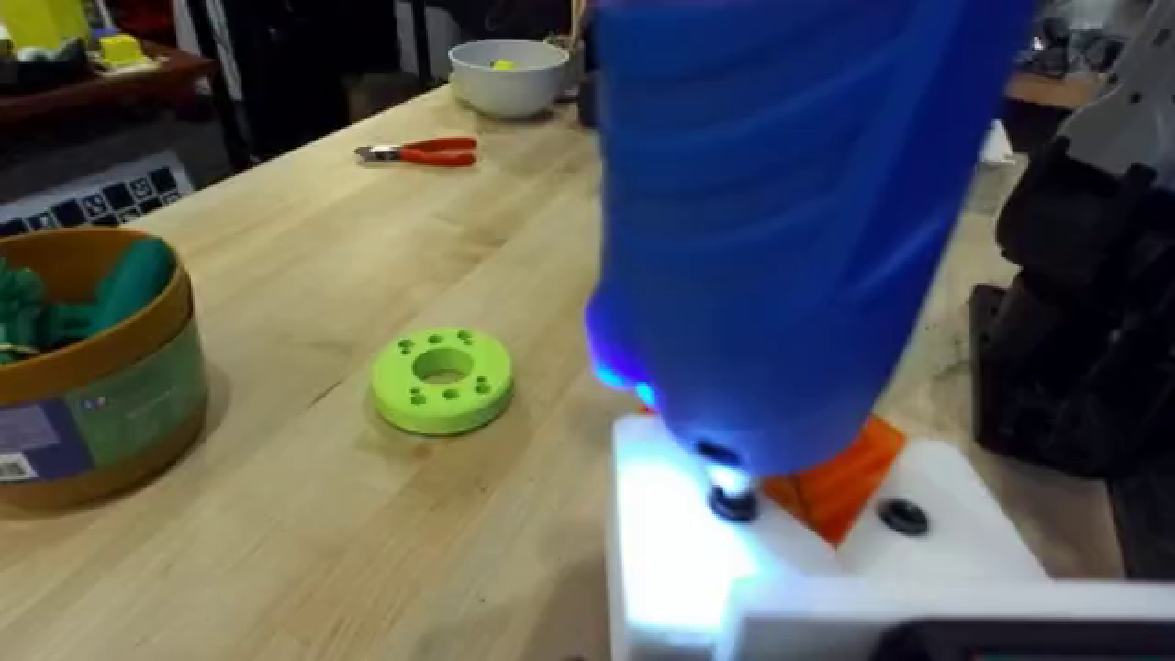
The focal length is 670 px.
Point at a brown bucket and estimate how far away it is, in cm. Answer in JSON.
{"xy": [92, 397], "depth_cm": 31.4}
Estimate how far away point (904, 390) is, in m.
0.453
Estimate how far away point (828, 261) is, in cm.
7.5
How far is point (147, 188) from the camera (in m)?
1.504
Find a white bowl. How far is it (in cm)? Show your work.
Pixel: (505, 74)
Endpoints: (450, 78), (566, 78)
Size in pixels = 566 − 450 = 116 px
True size ≈ 14.5 cm
Depth = focal length × true size ÷ size in pixels = 670 × 14.5 ÷ 116 = 83.8 cm
